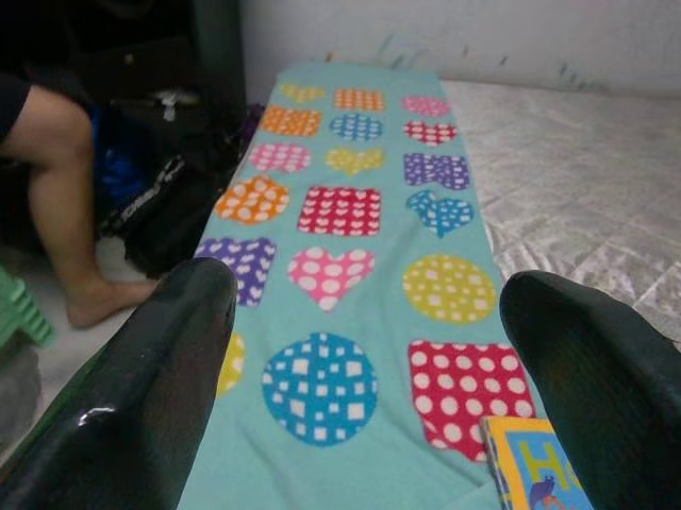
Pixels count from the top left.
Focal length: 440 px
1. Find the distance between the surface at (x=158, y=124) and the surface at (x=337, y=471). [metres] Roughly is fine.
About 1.00 metres, straight-line.
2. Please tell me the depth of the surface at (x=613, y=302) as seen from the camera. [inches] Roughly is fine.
Estimated at 3 inches.
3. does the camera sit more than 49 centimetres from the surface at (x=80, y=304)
yes
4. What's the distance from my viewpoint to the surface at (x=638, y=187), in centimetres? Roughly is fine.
The depth is 90 centimetres.
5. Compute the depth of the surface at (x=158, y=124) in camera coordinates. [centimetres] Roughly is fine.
About 110 centimetres.
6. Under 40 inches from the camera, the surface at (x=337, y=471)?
yes
